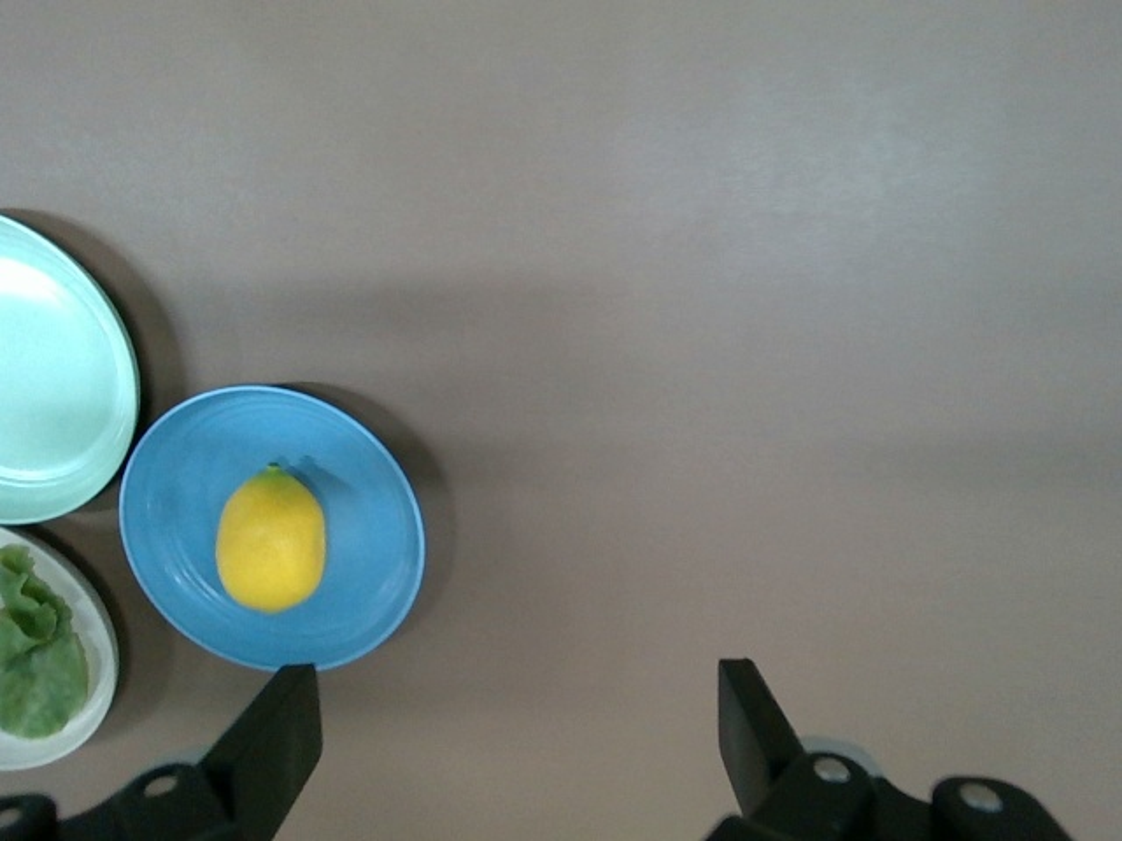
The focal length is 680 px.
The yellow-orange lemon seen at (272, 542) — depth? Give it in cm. Depth: 39.1 cm.
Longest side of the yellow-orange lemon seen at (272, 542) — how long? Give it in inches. Estimated 3.5 in.
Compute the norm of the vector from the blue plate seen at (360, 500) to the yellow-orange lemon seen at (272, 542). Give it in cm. About 6.0 cm, straight-line.
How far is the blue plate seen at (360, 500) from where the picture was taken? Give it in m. Looks like 0.433 m.
